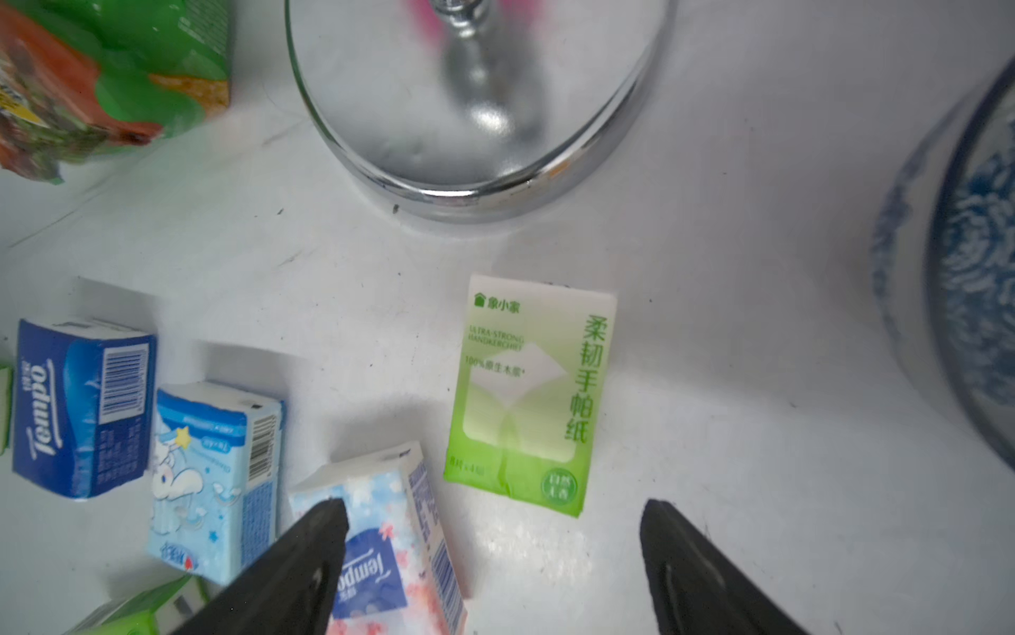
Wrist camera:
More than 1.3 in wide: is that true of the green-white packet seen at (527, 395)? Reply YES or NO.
YES
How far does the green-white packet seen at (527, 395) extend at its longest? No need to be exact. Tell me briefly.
Best guess, 3 in.
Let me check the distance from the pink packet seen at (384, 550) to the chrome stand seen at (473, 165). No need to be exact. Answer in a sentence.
That's roughly 6 in.
